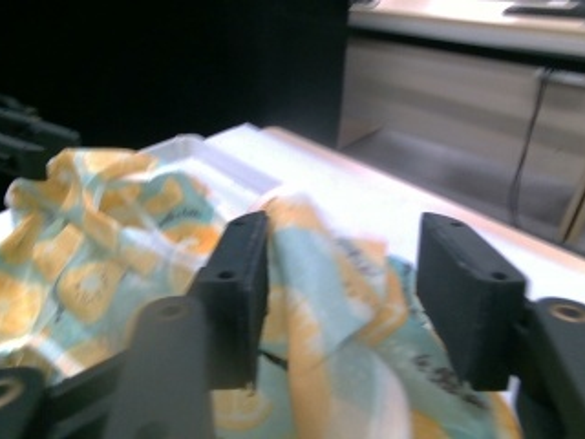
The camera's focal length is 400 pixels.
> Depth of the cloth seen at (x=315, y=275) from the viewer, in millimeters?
102 millimeters
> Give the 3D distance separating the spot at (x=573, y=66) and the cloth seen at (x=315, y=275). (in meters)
1.114 meters
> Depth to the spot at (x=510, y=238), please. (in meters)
0.492 meters
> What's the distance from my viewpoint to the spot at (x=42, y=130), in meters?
0.295 meters
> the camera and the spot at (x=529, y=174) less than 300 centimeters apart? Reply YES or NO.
YES
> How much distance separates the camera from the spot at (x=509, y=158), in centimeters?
146.1 centimeters
